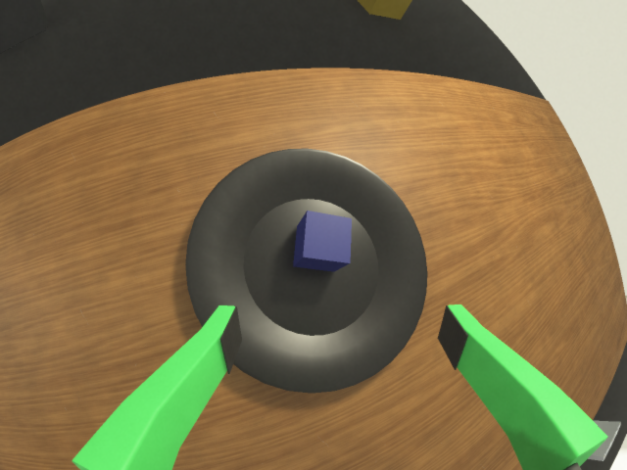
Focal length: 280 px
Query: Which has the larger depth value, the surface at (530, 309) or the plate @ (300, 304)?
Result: The surface at (530, 309)
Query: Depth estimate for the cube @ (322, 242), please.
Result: Around 21.5 cm
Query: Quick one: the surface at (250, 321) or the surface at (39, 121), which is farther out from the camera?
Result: The surface at (39, 121)
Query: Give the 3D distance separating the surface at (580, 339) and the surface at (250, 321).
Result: Around 59.0 cm
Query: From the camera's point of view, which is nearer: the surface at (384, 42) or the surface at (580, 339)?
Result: The surface at (580, 339)
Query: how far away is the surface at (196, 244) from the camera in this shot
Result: Around 21.1 cm
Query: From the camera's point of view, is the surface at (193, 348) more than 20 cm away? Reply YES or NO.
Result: NO
